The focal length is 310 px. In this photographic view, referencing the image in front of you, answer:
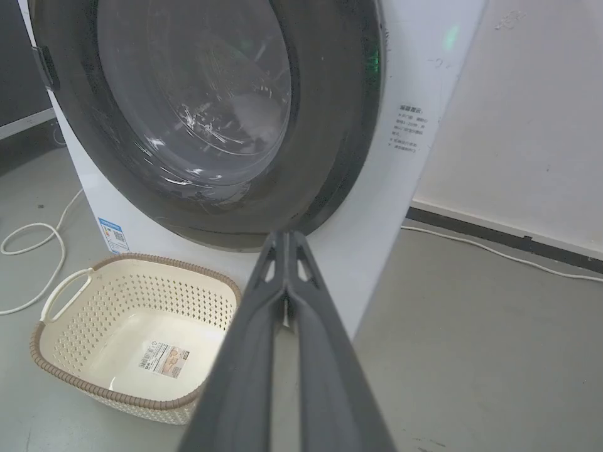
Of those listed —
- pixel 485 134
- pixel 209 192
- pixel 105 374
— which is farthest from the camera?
pixel 485 134

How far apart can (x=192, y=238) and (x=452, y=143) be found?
0.71m

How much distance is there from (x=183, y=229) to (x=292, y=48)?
32.9cm

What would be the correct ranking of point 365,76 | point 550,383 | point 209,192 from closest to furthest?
point 365,76
point 209,192
point 550,383

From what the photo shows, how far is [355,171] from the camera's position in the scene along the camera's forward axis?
31.9 cm

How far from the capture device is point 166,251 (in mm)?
627

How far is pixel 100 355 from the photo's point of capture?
1.830 ft

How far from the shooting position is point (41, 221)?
83.3 cm

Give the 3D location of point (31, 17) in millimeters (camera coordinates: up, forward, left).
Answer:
(283, 367, 366)

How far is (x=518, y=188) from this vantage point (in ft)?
2.75

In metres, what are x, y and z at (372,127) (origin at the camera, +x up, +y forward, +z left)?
(0.091, 0.289, -0.064)

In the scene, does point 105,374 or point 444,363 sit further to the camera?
point 444,363

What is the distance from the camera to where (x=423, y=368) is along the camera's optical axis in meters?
0.63

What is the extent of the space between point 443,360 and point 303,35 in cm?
65.1

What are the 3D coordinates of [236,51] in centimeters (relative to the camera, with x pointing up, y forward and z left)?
(21.9, 37.6, 8.2)

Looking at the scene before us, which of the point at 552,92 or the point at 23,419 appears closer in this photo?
the point at 23,419

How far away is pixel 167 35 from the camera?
15.47 inches

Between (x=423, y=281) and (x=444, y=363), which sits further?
(x=423, y=281)

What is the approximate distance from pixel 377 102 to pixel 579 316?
850mm

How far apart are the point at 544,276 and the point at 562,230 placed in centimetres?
13.4

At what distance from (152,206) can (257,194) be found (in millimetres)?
215

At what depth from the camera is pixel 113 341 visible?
0.58 meters

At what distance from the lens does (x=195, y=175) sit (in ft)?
1.58
